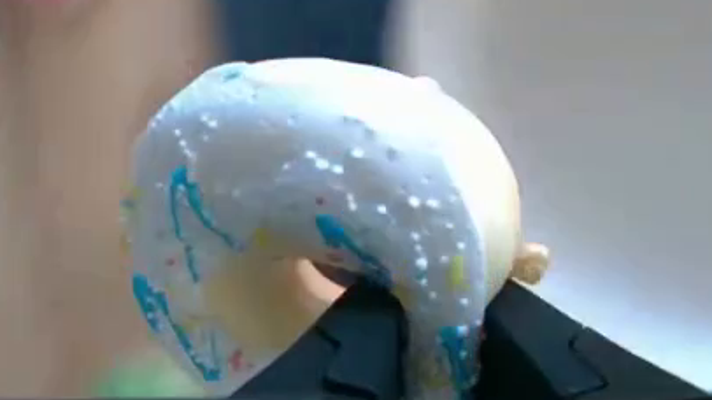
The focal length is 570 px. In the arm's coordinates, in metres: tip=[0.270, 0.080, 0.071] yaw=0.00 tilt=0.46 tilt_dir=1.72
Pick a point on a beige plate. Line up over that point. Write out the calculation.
Beige plate: pixel (688, 127)
Where the gripper would land: (434, 278)
Offset right in the picture ≈ 0.084 m
Offset up in the picture ≈ 0.044 m
Picture right, in the arm's axes = (cos(yaw), sin(yaw)) = (cos(0.00), sin(0.00)) = (1.000, 0.000)
Picture up, in the arm's axes = (-sin(yaw), cos(yaw)) = (0.000, 1.000)
Move = offset right × picture right + offset up × picture up = 0.084 × (1.000, 0.000) + 0.044 × (0.000, 1.000) = (0.084, 0.044) m
Goal = tip + move = (0.270, 0.080) + (0.084, 0.044) = (0.354, 0.124) m
Distance to move = √(0.084² + 0.044²) = 0.095 m
Lined up already (within 0.02 m)? 0.095 ≥ 0.02, so no
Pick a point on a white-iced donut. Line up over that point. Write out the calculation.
White-iced donut: pixel (320, 214)
Where the gripper would land: (434, 278)
Offset right in the picture ≈ -0.017 m
Offset up in the picture ≈ 0.011 m
Picture right, in the arm's axes = (cos(yaw), sin(yaw)) = (cos(0.00), sin(0.00)) = (1.000, 0.000)
Picture up, in the arm's axes = (-sin(yaw), cos(yaw)) = (0.000, 1.000)
Move = offset right × picture right + offset up × picture up = -0.017 × (1.000, 0.000) + 0.011 × (0.000, 1.000) = (-0.017, 0.011) m
Goal = tip + move = (0.270, 0.080) + (-0.017, 0.011) = (0.253, 0.091) m
Distance to move = √((-0.017)² + 0.011²) = 0.02025 m
Lined up already (within 0.02 m)? 0.02025 ≥ 0.02, so no
